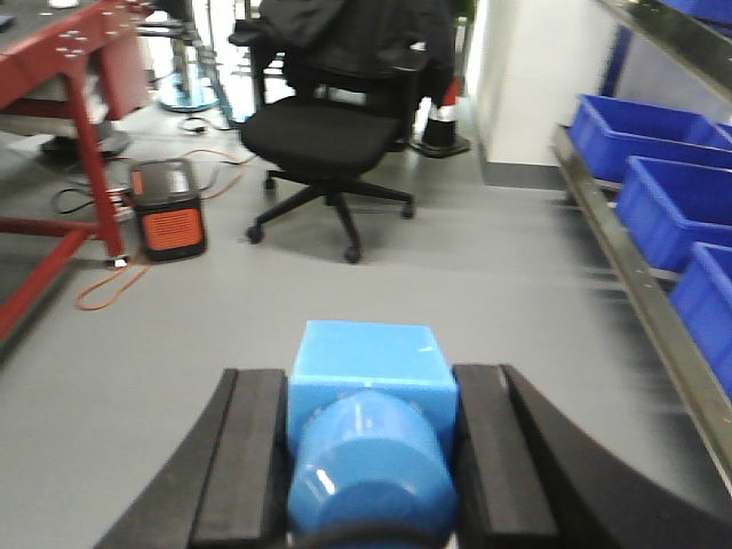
- the blue brick near 368,371 camera depth: 0.3 feet.
- the spot at pixel 585,42 camera depth: 6.7 feet.
- the spot at pixel 540,178 camera depth: 7.9 feet.
- the spot at pixel 585,309 camera depth: 6.0 feet.
- the spot at pixel 25,418 camera depth: 4.7 feet.
- the spot at pixel 503,121 camera depth: 7.5 feet.
- the spot at pixel 714,236 camera range: 4.4 feet.
